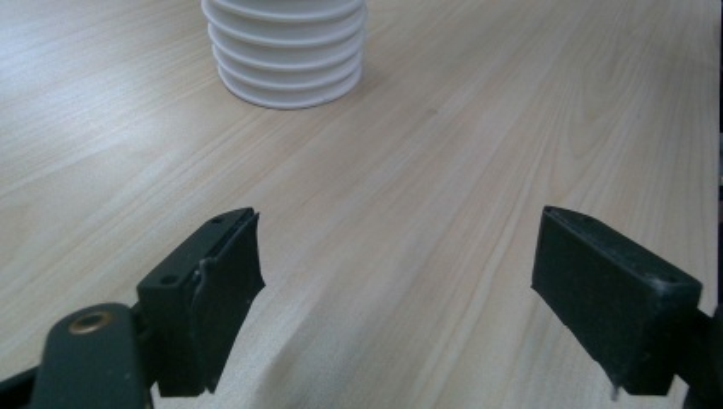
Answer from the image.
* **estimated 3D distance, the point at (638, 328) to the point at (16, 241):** 198 mm
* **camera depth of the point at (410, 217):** 166 mm
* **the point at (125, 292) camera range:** 133 mm
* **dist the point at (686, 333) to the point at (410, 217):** 110 mm
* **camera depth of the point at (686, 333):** 63 mm
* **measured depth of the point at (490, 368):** 128 mm
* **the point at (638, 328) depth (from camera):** 64 mm
